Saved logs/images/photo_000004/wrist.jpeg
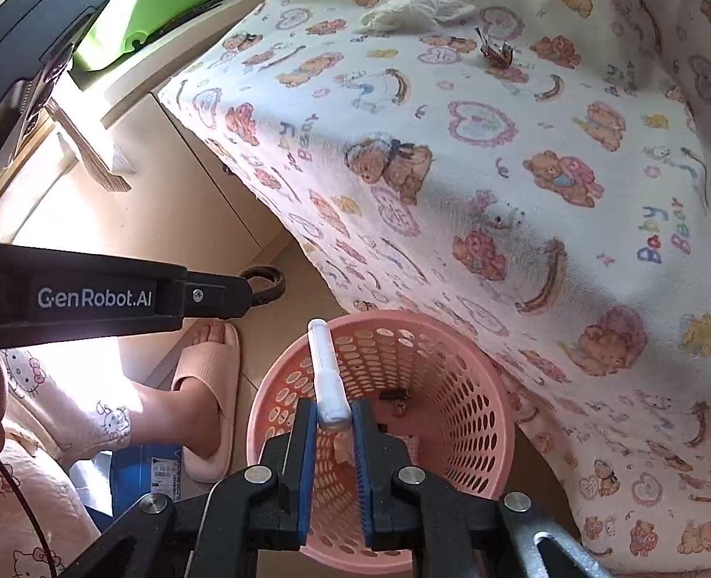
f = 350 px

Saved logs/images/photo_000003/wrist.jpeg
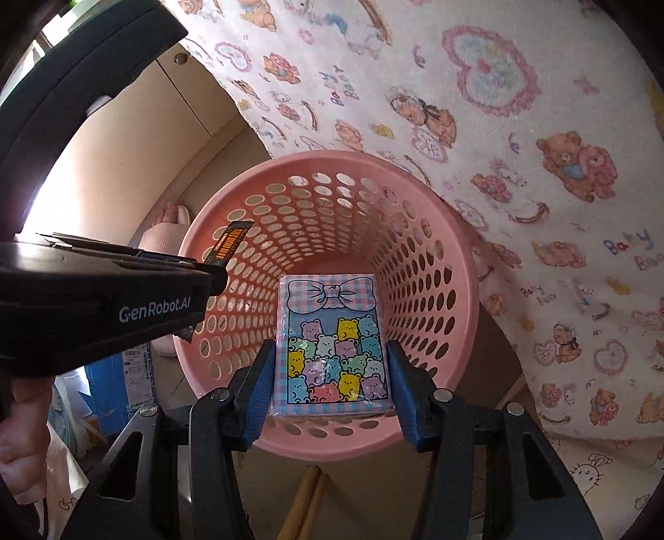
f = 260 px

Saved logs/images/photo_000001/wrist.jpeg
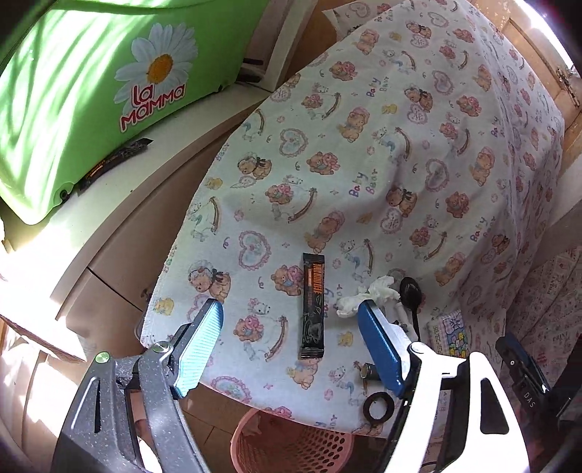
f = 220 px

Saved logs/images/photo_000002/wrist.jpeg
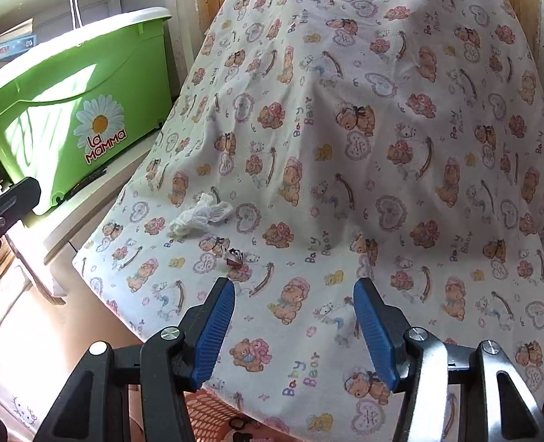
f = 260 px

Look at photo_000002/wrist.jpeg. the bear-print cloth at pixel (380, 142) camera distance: 22 centimeters.
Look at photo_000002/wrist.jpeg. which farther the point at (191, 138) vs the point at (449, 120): The point at (191, 138).
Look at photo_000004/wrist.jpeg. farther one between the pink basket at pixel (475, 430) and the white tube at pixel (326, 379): The pink basket.
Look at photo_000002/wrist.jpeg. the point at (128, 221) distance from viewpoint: 34 centimeters.
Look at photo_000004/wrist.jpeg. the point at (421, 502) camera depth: 7 centimeters.
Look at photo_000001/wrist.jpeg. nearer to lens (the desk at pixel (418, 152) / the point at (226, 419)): The desk at pixel (418, 152).
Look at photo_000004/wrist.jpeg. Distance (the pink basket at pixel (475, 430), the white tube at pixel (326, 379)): 29 centimeters.
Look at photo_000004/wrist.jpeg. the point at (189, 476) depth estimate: 47 centimeters.
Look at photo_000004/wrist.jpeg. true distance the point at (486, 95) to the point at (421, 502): 17 centimeters.
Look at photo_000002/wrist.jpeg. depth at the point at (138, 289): 25 centimeters.
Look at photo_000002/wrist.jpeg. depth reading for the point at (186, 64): 49 centimeters.
